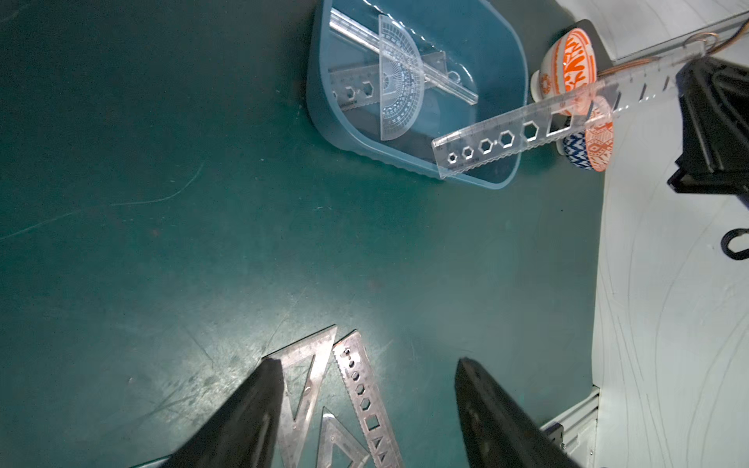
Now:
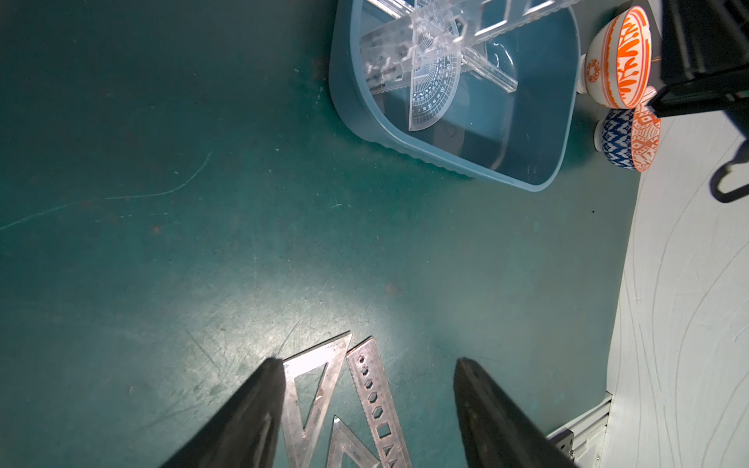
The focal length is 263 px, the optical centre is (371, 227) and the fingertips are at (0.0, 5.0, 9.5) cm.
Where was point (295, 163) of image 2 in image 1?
[278, 171]
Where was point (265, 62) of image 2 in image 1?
[250, 85]
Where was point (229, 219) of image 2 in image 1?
[220, 222]
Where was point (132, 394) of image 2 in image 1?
[131, 385]
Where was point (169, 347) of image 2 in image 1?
[166, 340]
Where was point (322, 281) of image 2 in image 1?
[307, 277]
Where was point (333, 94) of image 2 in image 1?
[310, 110]
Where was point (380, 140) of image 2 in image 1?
[354, 149]
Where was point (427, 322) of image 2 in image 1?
[408, 317]
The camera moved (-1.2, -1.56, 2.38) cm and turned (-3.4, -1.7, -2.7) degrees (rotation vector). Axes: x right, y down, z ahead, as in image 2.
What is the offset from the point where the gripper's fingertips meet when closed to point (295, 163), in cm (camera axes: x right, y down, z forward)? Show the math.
Match in image 1: (278, 171)
Lens distortion: small
With the camera's turn undone = (278, 171) rotated by (3.4, 1.7, 2.7) degrees = (288, 151)
Disparity in y = 151 - 163 = -12 px
Pixels from centre = 151 - 227 = -76 px
Depth = (focal length * move down - pixels from centre * move ahead) / disparity = (263 * (-1.56) - (-76) * 2.38) / (-12) = (-410.28 - (-180.88)) / (-12) = -229.4 / (-12) = 19.1 cm
Right of the camera ≈ -5.5 cm
Down from the camera ≈ -4.3 cm
Offset = (right, down, depth) - fingertips = (-5.5, -4.3, 19.1) - (0.0, 5.0, 9.5) = (-5.5, -9.3, 9.6) cm
If I closed now, would that point be between the fingertips? no
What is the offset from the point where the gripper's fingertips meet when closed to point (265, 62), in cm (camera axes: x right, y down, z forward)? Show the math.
Match in image 1: (250, 85)
Lens distortion: small
With the camera's turn undone = (250, 85) rotated by (3.4, 1.7, 2.7) degrees = (263, 61)
Disparity in x = 263 - 265 = -2 px, too small to triangulate
Depth by eye ≈ 17.7 cm
Right of the camera ≈ -7.1 cm
Down from the camera ≈ -10.4 cm
Offset = (right, down, depth) - fingertips = (-7.1, -10.4, 17.7) - (0.0, 5.0, 9.5) = (-7.1, -15.4, 8.2) cm
If I closed now, would that point be between the fingertips? no
